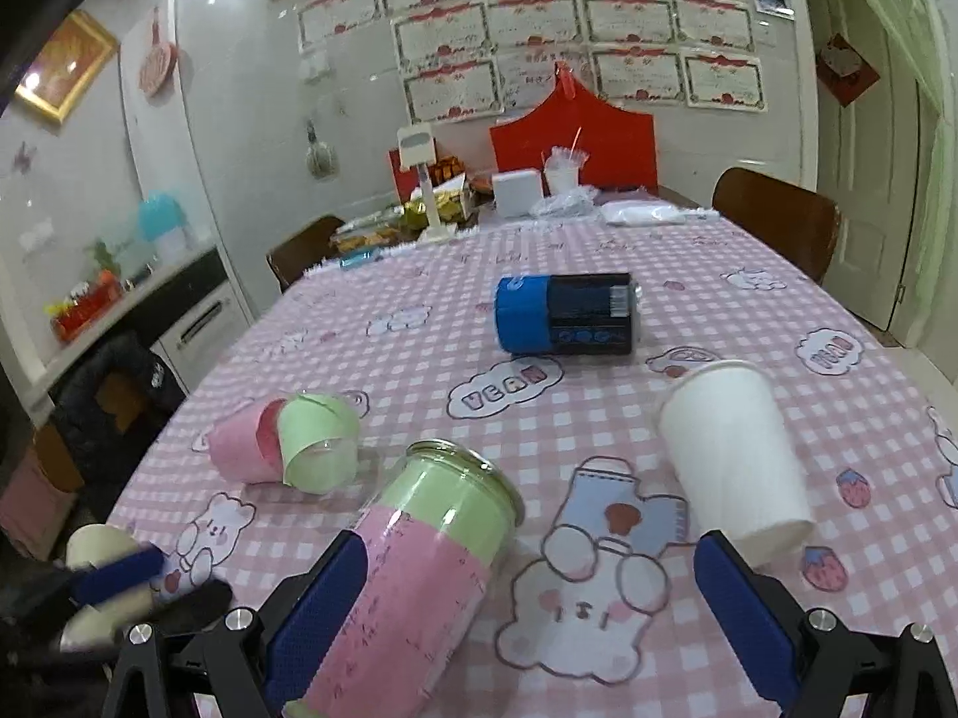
(1) Splitting the picture with one vertical line so the blue-and-black can seen at (539, 312) and the white paper cup seen at (720, 423) land on different sides, which side gets the blue-and-black can seen at (539, 312): right or left?
Solution: left
(2) Which horizontal direction in the image must a gripper holding the white paper cup seen at (720, 423) go to deliver it to the blue-and-black can seen at (539, 312), right or left?
Solution: left
(3) Suppose the image is rotated 180 degrees. Which of the blue-and-black can seen at (539, 312) or the white paper cup seen at (720, 423) would end up nearer the top edge?
Solution: the white paper cup
(4) If you ran a tape measure from the lens to each object, which of the blue-and-black can seen at (539, 312) or the white paper cup seen at (720, 423) would give the smaller reading?
Solution: the white paper cup
